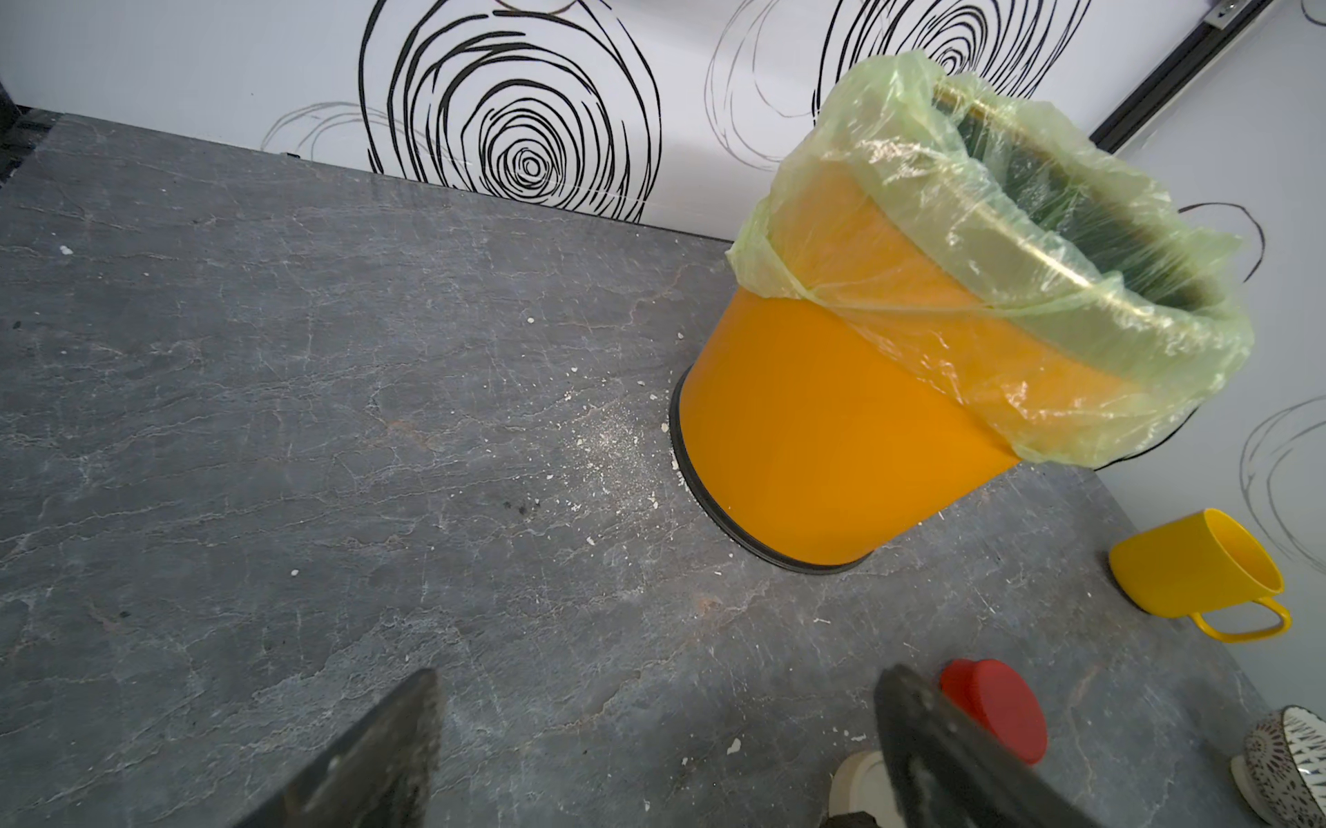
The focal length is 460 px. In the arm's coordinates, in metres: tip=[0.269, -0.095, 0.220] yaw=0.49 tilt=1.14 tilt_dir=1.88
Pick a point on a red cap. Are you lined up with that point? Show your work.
Red cap: pixel (987, 688)
Where the gripper would land if lowered straight down: (520, 750)
Offset right in the image ≈ 0.335 m
Offset up in the image ≈ 0.039 m
Image right, in the arm's axes = (cos(yaw), sin(yaw)) = (cos(0.49), sin(0.49)) = (0.882, 0.471)
Image up, in the arm's axes = (-sin(yaw), cos(yaw)) = (-0.471, 0.882)
Move = offset right · image right + offset up · image up = 0.335 · (0.882, 0.471) + 0.039 · (-0.471, 0.882) = (0.277, 0.192) m
Target = tip + move = (0.269, -0.095) + (0.277, 0.192) = (0.546, 0.097) m
Distance to move = √(0.277² + 0.192²) = 0.337 m
Lined up (within 0.02 m)? 0.337 ≥ 0.02, so no
